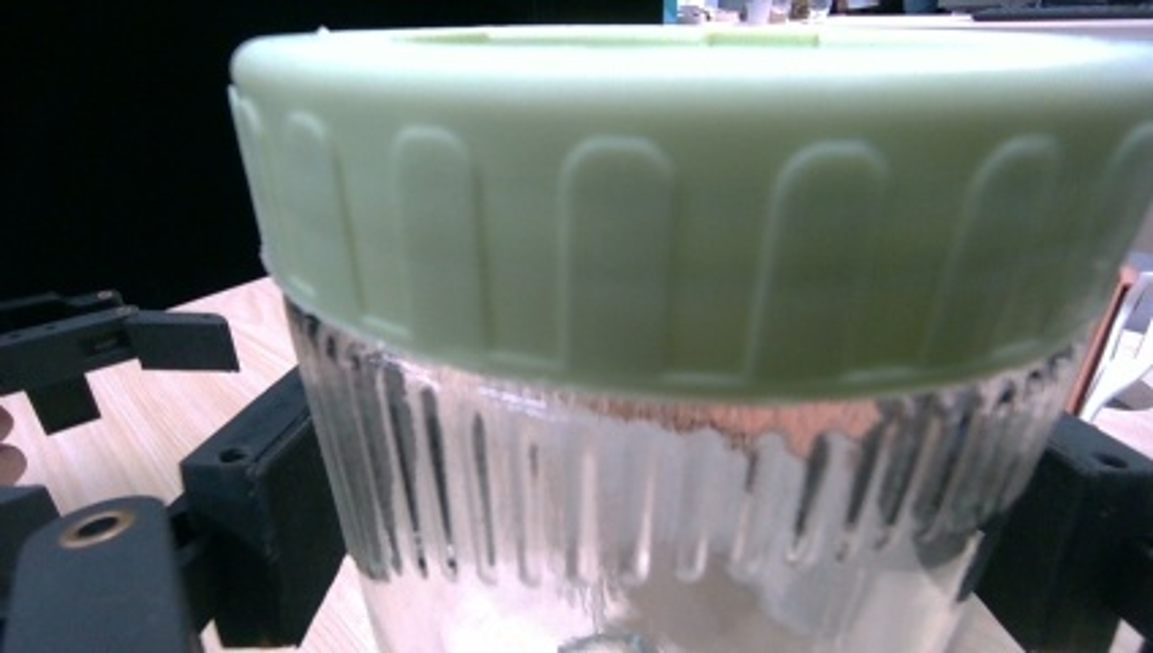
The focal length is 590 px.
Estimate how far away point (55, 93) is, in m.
0.713
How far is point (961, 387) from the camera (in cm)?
4.5
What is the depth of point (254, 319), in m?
0.441
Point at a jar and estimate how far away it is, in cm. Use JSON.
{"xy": [654, 531], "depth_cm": 4.9}
